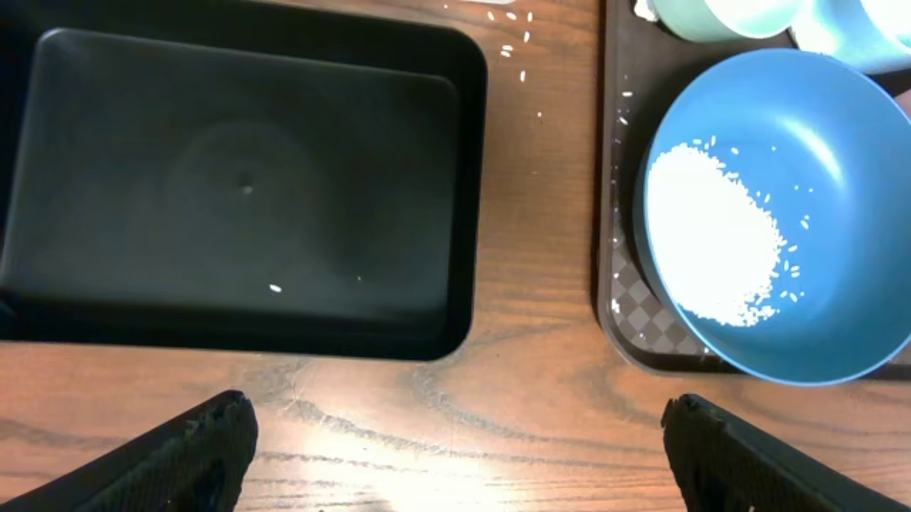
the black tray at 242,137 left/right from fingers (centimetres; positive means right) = -12.7
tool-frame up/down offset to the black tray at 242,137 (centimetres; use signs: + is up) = 1.7
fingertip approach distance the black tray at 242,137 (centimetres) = 20.3
